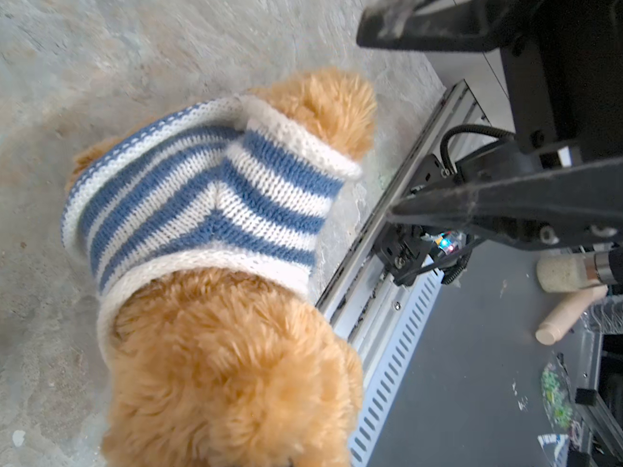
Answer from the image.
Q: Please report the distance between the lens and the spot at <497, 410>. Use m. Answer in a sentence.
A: The depth of the spot at <497, 410> is 0.492 m.
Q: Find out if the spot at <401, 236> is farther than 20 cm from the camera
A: yes
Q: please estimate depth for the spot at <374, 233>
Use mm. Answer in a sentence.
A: From the lens, the spot at <374, 233> is about 417 mm away.
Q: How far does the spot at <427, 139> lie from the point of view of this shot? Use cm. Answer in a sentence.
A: In this image, the depth of the spot at <427, 139> is roughly 54.1 cm.
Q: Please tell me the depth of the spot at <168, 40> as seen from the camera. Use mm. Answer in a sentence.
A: Looking through the camera, the spot at <168, 40> is about 299 mm away.
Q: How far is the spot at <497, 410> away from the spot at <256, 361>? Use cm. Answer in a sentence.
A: distance from the spot at <497, 410> to the spot at <256, 361> is roughly 53.0 cm
